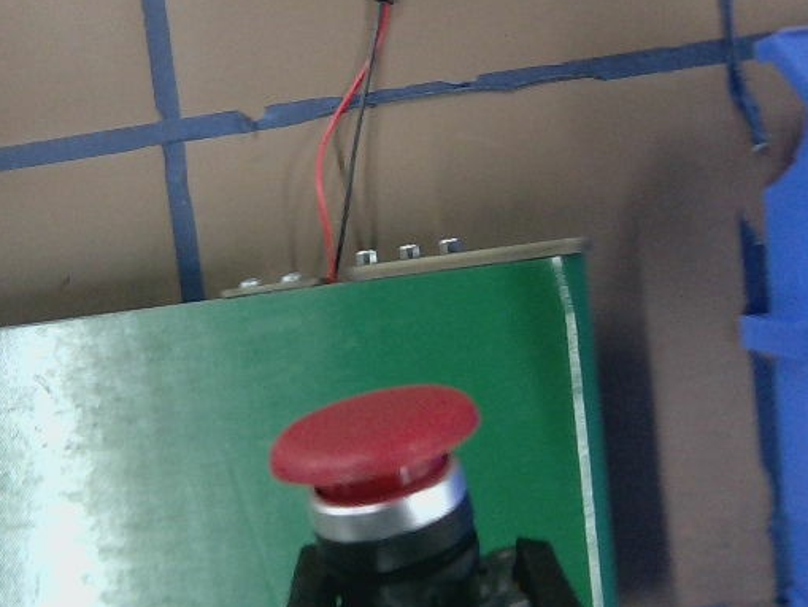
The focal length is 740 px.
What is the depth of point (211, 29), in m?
0.314
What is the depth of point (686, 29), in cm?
30.5
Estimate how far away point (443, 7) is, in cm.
30.9
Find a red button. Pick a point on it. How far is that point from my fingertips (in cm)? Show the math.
Where the fingertips would meet: at (422, 588), depth ~ 16.0 cm
Red button: at (377, 445), depth ~ 13.5 cm
Ahead = object depth - fingertip depth = 13.5 - 16.0 = -2.5 cm
Right of the fingertips ~ -1.0 cm
Down from the fingertips ~ -3.5 cm
Total distance = sqrt(ahead**2 + right**2 + down**2) = sqrt((-2.5)**2 + (-1.0)**2 + (-3.5)**2) = 4.4 cm
